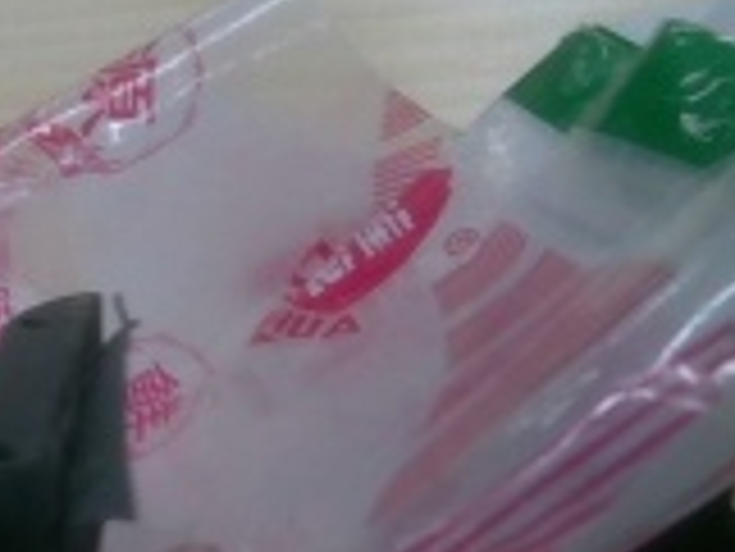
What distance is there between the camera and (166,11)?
0.244 meters

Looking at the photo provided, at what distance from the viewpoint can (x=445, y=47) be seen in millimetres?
212

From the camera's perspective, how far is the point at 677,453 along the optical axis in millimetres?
78

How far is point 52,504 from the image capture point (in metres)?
0.071

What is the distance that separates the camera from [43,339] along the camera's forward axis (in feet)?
0.295

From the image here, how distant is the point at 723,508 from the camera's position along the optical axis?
7.8cm

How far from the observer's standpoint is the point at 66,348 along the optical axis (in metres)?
0.087

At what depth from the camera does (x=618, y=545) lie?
0.078 m
